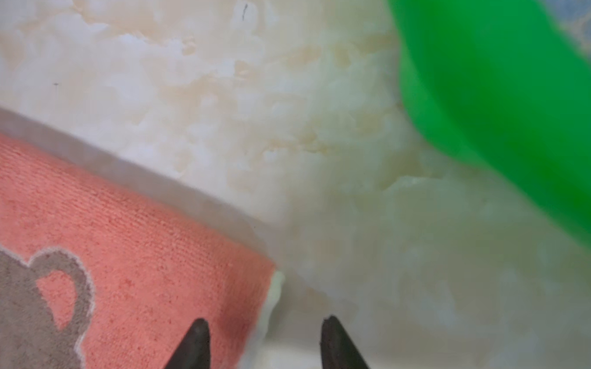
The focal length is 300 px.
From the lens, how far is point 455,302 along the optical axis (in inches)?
5.20

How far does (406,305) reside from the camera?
0.13 meters

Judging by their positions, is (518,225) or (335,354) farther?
(518,225)

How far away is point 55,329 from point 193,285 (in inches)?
2.55

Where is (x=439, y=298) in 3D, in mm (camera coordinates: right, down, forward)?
(58, 43, 132)

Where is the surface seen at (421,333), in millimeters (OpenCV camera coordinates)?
(50, 57, 131)

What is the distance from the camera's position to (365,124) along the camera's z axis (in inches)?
5.32

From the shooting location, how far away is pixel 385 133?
5.32 inches

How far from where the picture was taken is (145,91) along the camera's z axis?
13.3cm

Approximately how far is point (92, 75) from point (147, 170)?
5.4 cm

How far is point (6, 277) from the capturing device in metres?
0.12

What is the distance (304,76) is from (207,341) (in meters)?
0.11

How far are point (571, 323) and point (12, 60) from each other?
0.903ft

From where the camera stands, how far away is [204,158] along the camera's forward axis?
13.2 centimetres

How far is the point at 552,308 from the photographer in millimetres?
133

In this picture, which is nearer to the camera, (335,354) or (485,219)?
(335,354)

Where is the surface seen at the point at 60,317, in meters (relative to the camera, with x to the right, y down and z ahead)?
(-0.103, 0.055, 0.121)

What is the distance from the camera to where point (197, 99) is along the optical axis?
0.438 feet

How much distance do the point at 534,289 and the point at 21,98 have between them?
246 millimetres

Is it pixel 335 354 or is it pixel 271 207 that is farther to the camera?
pixel 271 207

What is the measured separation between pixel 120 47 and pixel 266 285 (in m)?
0.13
